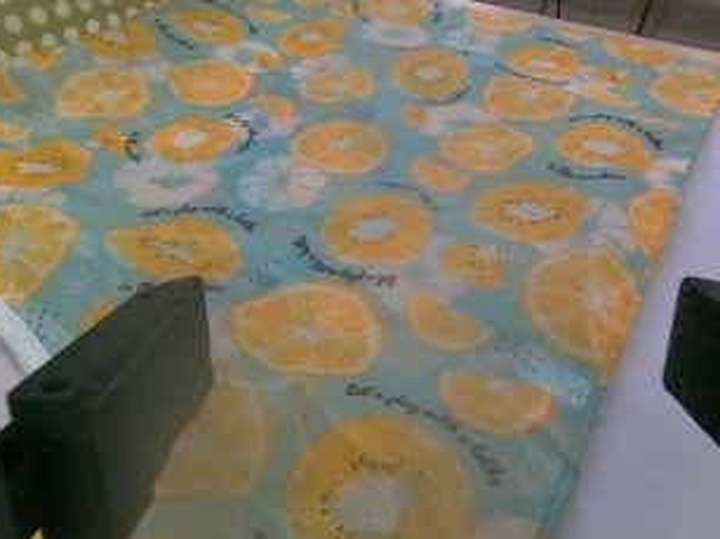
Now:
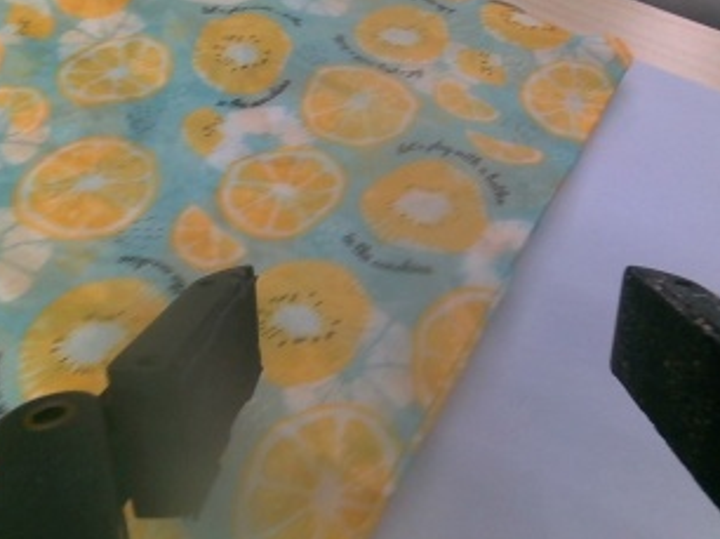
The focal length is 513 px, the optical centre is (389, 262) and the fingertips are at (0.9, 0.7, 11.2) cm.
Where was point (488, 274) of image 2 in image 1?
[666, 185]
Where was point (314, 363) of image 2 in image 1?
[551, 231]
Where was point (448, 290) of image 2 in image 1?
[642, 189]
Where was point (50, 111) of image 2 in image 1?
[296, 107]
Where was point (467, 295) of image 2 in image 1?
[656, 193]
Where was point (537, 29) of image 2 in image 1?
[651, 53]
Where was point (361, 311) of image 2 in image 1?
[578, 201]
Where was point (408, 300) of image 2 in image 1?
[612, 195]
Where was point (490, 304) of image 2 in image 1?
[676, 199]
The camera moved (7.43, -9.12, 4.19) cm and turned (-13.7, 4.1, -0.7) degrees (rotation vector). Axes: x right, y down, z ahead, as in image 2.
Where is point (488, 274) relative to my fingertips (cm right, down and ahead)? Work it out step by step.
Match in image 1: (666, 185)
Lens distortion: small
With the camera's turn undone = (666, 185) rotated by (13.7, -4.1, 0.7) degrees = (638, 61)
Parallax in y = 61 - 274 = -213 px
Pixels from centre = 61 - 262 = -201 px
Depth = (focal length · move down - pixels from centre · move ahead) / parallax = (513 · (-9.12) - (-201) · 4.19) / (-213) = (-4678.56 - (-842.19)) / (-213) = -3836.37 / (-213) = 18.0 cm
Right of the camera = (x - centre x) · depth / focal length = (488 - 389) · 18.0 / 513 = 3.5 cm
Down from the camera = (y - centre y) · depth / focal length = (274 - 262) · 18.0 / 513 = 0.4 cm
From the fingertips = (right, down, depth) - fingertips = (3.5, 0.4, 18.0) - (0.9, 0.7, 11.2) = (2.6, -0.3, 6.8) cm
Is that point where the fingertips would close? no
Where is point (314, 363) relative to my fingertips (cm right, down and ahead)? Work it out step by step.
Match in image 1: (551, 231)
Lens distortion: small
With the camera's turn undone = (551, 231) rotated by (13.7, -4.1, 0.7) degrees = (519, 107)
Parallax in y = 107 - 363 = -256 px
Pixels from centre = 107 - 262 = -155 px
Depth = (focal length · move down - pixels from centre · move ahead) / parallax = (513 · (-9.12) - (-155) · 4.19) / (-256) = (-4678.56 - (-649.45)) / (-256) = -4029.11 / (-256) = 15.7 cm
Right of the camera = (x - centre x) · depth / focal length = (314 - 389) · 15.7 / 513 = -2.3 cm
Down from the camera = (y - centre y) · depth / focal length = (363 - 262) · 15.7 / 513 = 3.1 cm
From the fingertips = (right, down, depth) - fingertips = (-2.3, 3.1, 15.7) - (0.9, 0.7, 11.2) = (-3.2, 2.4, 4.5) cm
Is that point where the fingertips would close? no
